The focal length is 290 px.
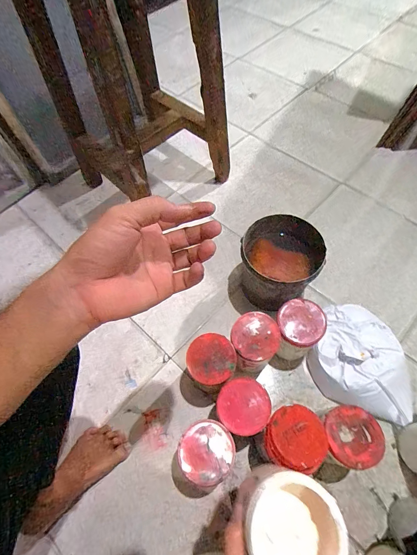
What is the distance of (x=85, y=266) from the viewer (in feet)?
0.730

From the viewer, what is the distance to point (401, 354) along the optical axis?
0.667 meters

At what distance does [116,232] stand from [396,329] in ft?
2.587

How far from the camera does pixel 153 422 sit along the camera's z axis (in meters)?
0.667

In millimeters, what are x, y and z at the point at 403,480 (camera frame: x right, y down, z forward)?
(402, 418, 607)

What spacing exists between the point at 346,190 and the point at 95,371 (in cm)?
94.4

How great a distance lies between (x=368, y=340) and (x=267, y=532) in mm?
470

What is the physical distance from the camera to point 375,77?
1.342 metres

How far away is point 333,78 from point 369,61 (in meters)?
0.239

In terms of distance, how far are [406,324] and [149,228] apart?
2.522 ft

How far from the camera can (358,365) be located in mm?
647

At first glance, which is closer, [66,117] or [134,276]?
[134,276]

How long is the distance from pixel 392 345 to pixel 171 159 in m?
0.901

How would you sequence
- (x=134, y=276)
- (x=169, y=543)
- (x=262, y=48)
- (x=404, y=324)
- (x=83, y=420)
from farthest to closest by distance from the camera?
1. (x=262, y=48)
2. (x=404, y=324)
3. (x=83, y=420)
4. (x=169, y=543)
5. (x=134, y=276)

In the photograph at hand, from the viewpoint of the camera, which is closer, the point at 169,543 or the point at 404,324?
the point at 169,543

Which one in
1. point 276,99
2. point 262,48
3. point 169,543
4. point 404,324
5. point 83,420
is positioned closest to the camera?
point 169,543

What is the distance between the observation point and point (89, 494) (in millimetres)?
605

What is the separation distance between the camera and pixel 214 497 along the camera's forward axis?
1.964 ft

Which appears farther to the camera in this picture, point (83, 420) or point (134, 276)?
point (83, 420)

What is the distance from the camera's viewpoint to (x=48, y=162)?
1009mm

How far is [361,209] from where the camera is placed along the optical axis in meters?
0.947

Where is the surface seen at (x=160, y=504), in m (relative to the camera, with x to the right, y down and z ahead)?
(-0.096, 0.460, 0.597)

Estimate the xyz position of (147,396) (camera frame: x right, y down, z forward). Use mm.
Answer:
(-145, 281, 696)
